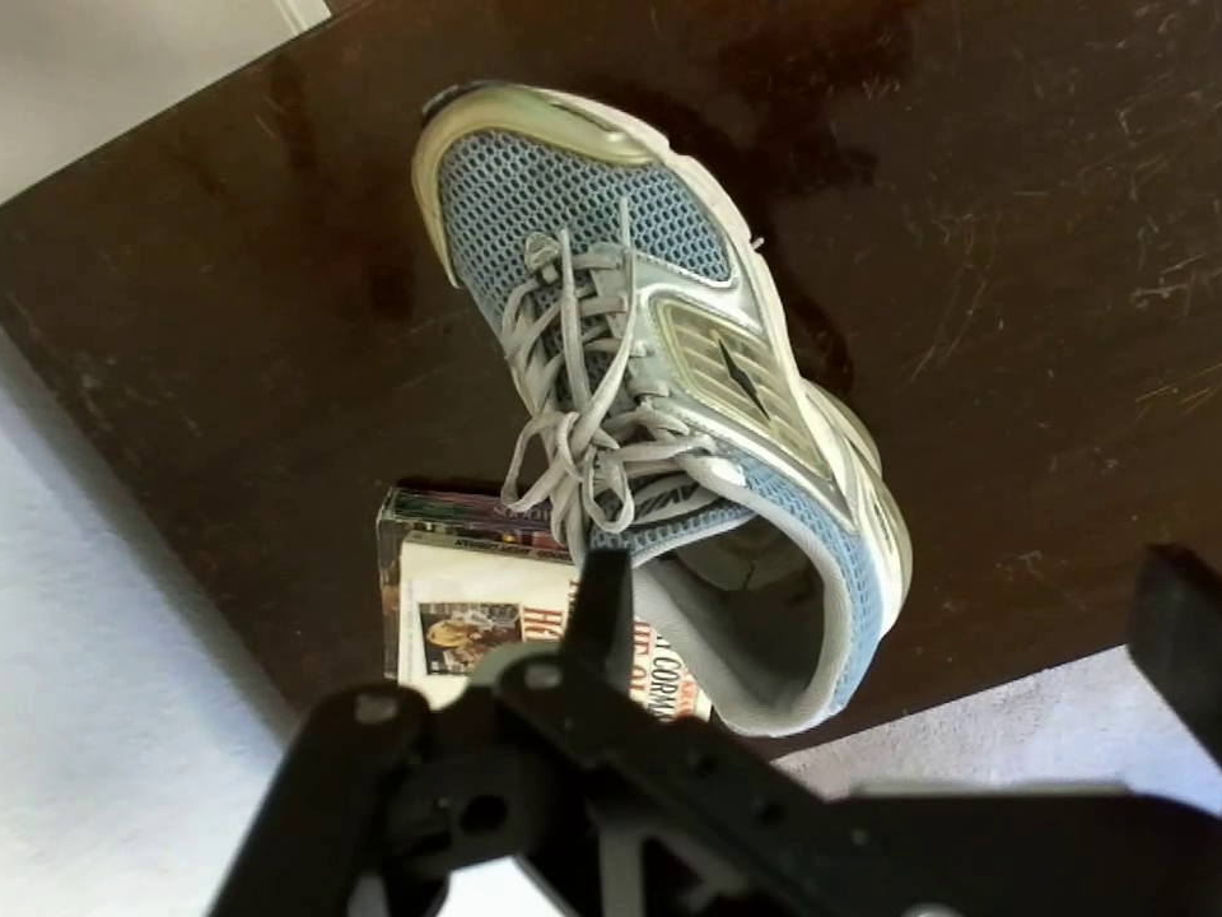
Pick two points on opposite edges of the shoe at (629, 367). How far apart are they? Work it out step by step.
Physical span: about 24.7 cm
Edges: (467, 87), (830, 715)
Span in pixels = sqrt((830 - 467)^2 + (715 - 87)^2) = 725 px
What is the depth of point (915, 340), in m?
0.489
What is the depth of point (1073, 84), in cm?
43.5
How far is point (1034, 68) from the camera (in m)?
0.433
